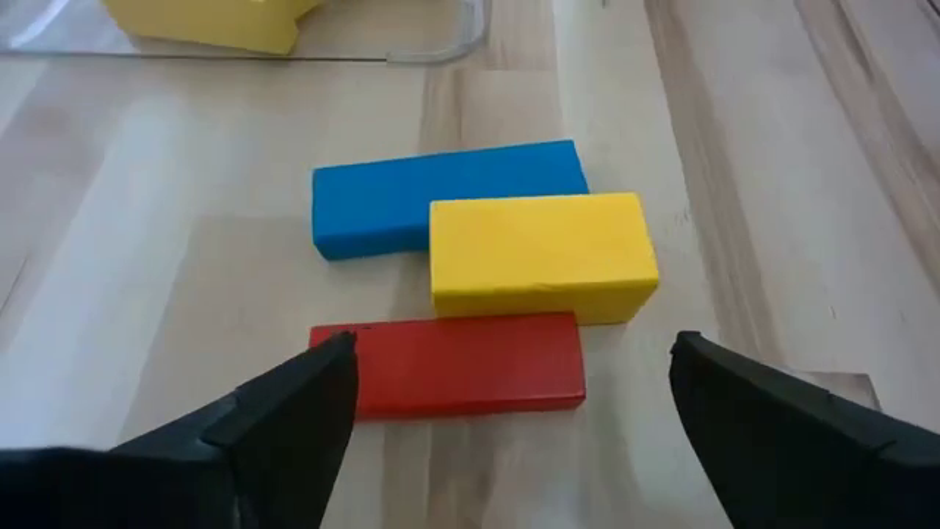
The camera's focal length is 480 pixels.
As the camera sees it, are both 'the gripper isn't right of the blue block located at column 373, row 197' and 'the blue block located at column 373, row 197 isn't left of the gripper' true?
no

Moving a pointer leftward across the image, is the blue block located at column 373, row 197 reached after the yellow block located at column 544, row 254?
yes

